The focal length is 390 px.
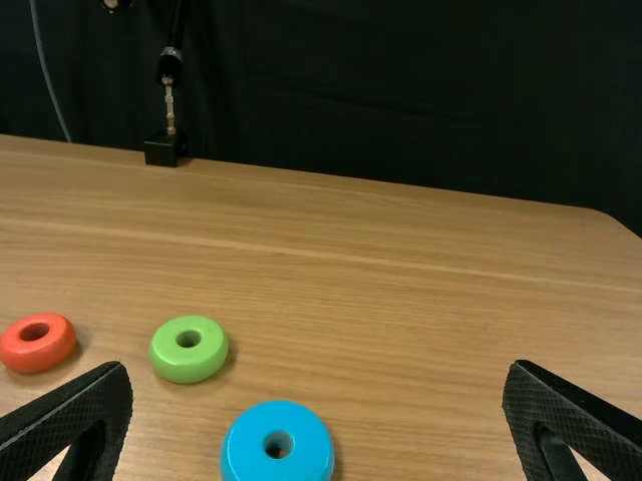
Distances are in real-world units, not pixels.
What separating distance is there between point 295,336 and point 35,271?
24.0cm

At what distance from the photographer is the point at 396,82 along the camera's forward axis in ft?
2.08

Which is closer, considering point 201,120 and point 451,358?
point 451,358

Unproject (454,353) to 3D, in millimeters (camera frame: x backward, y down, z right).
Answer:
(-320, 92, 116)

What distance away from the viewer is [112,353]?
0.28 metres

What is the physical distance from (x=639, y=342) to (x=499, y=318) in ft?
0.43

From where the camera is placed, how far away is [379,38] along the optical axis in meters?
0.60

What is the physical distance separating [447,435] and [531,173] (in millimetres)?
589

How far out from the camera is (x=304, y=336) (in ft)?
1.04

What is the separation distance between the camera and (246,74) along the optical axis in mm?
642

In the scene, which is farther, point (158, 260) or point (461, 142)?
point (461, 142)

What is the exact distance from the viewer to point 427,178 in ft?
2.33

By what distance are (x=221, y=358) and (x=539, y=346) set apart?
10.71 inches

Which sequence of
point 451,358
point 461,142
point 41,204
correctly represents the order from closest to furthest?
point 451,358
point 41,204
point 461,142

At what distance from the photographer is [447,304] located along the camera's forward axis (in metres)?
0.38

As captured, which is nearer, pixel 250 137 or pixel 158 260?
pixel 158 260

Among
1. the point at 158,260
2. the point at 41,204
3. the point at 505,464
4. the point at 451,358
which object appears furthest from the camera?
the point at 41,204

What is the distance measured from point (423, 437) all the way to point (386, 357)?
68mm

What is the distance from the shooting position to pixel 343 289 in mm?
375

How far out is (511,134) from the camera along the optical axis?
662 mm

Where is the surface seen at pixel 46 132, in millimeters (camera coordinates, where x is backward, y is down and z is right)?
(-695, -198, -484)

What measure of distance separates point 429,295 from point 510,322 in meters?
0.08

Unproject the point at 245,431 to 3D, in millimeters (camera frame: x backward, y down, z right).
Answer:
(-219, 107, -39)
